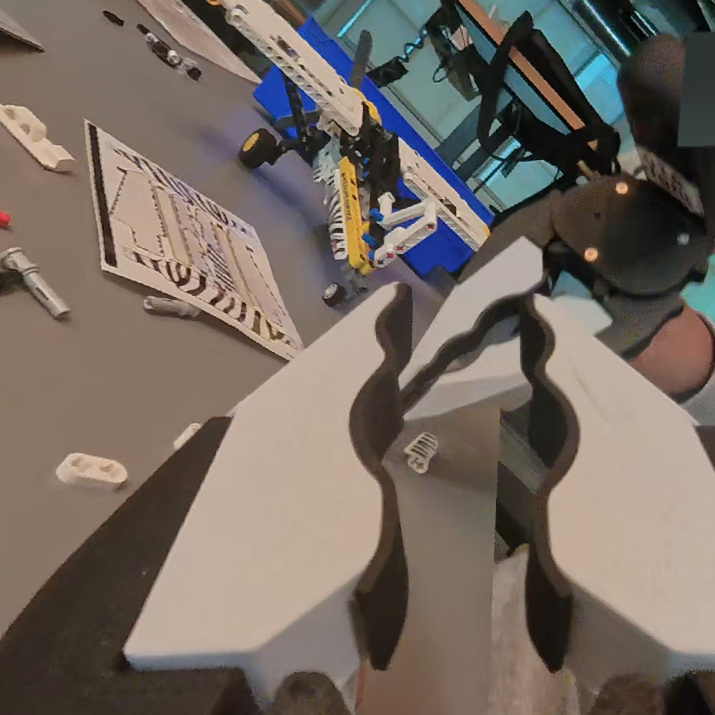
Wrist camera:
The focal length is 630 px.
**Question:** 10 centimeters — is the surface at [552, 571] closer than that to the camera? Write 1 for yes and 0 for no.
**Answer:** 1

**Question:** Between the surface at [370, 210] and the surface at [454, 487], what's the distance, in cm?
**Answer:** 20 centimeters

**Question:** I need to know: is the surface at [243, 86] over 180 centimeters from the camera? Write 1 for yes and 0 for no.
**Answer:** 0

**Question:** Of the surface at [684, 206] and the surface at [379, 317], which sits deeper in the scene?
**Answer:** The surface at [684, 206]

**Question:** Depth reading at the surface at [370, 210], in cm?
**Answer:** 43 centimeters

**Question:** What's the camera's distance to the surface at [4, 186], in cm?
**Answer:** 25 centimeters

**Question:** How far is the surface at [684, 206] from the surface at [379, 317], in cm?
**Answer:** 21 centimeters

